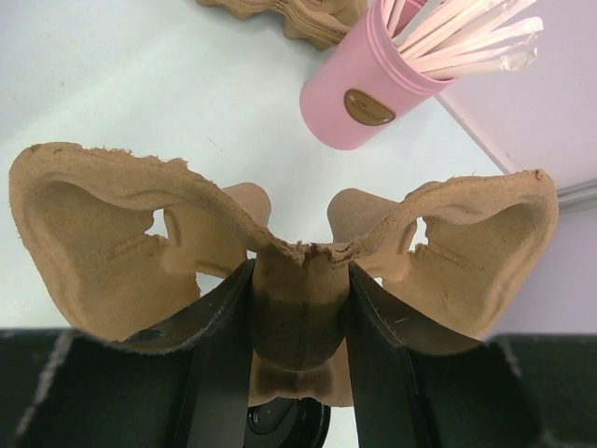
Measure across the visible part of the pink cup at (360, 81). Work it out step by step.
Physical size ≈ 9.2 cm
Endpoints: (336, 51), (393, 121)
Size in pixels = √((393 - 336)² + (121 - 51)²) = 90 px
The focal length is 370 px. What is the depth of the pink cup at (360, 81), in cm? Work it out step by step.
Distance = focal length · physical size / size in pixels = 370 · 9.2 / 90 = 37.8 cm
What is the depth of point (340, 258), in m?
0.105
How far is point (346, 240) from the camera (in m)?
0.127
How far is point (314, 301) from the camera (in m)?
0.111
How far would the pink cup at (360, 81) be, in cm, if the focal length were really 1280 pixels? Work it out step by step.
Distance = focal length · physical size / size in pixels = 1280 · 9.2 / 90 = 130.8 cm
